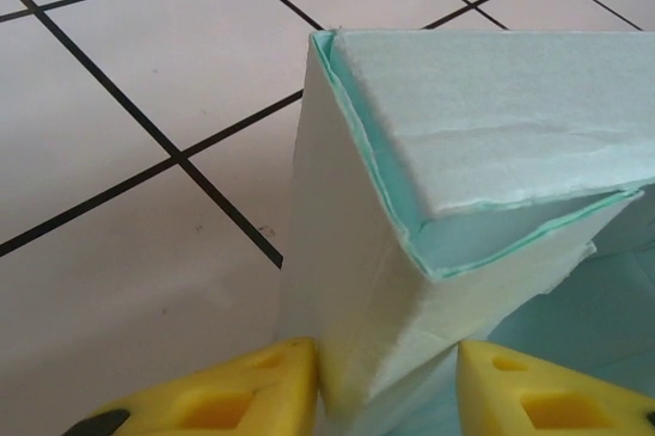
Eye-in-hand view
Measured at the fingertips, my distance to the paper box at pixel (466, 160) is 5.1 centimeters.
